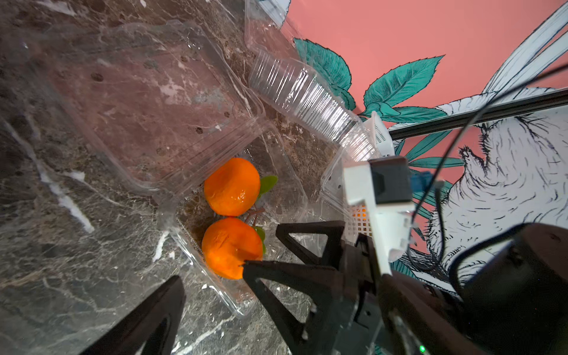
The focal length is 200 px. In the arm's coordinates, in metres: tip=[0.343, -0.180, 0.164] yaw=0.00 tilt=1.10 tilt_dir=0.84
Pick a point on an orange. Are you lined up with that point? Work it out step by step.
Orange: at (231, 244)
Going straight down, the gripper lands at: (151, 258)
Gap right in the image ~ 0.046 m
Gap up in the image ~ 0.011 m
Image right, in the arm's axes = (cos(yaw), sin(yaw)) = (cos(0.00), sin(0.00)) = (1.000, 0.000)
Image up, in the arm's axes = (-sin(yaw), cos(yaw)) = (0.000, 1.000)
Move = gap right * image right + gap up * image up = 0.046 * (1.000, 0.000) + 0.011 * (0.000, 1.000) = (0.046, 0.011) m
Goal = tip + move = (0.343, -0.180) + (0.046, 0.011) = (0.389, -0.169) m
Distance to move = sqrt(0.046**2 + 0.011**2) = 0.047 m
Lined up (within 0.02 m)? 0.047 >= 0.02, so no
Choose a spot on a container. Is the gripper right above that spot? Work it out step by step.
Container: at (144, 85)
Going straight down, the gripper lands at: (151, 258)
Gap right in the image ~ -0.029 m
Gap up in the image ~ 0.151 m
Image right, in the arm's axes = (cos(yaw), sin(yaw)) = (cos(0.00), sin(0.00)) = (1.000, 0.000)
Image up, in the arm's axes = (-sin(yaw), cos(yaw)) = (0.000, 1.000)
Move = gap right * image right + gap up * image up = -0.029 * (1.000, 0.000) + 0.151 * (0.000, 1.000) = (-0.029, 0.151) m
Goal = tip + move = (0.343, -0.180) + (-0.029, 0.151) = (0.314, -0.029) m
Distance to move = sqrt((-0.029)**2 + 0.151**2) = 0.154 m
Lined up (within 0.02 m)? 0.154 >= 0.02, so no
